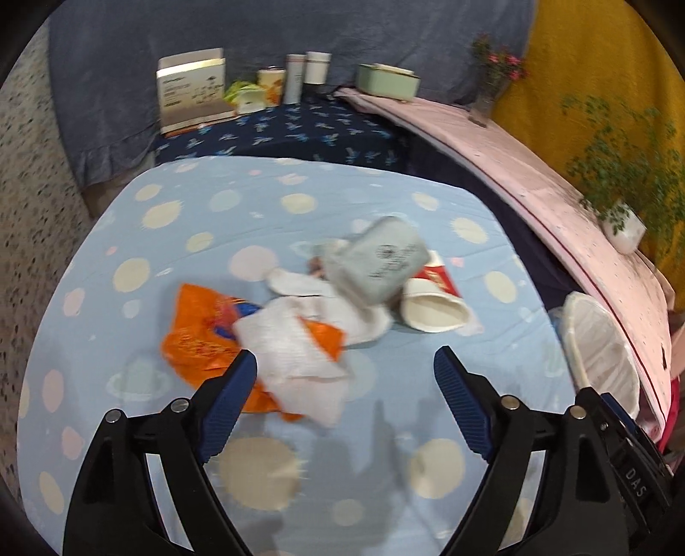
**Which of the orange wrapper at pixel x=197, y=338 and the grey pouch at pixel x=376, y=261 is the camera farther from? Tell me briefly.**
Looks like the grey pouch.

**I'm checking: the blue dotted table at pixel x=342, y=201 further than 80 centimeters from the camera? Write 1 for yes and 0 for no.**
0

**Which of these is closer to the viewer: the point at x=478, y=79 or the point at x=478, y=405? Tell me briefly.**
The point at x=478, y=405 is the nearer one.

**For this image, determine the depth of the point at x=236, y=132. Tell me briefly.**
About 53.9 centimeters.

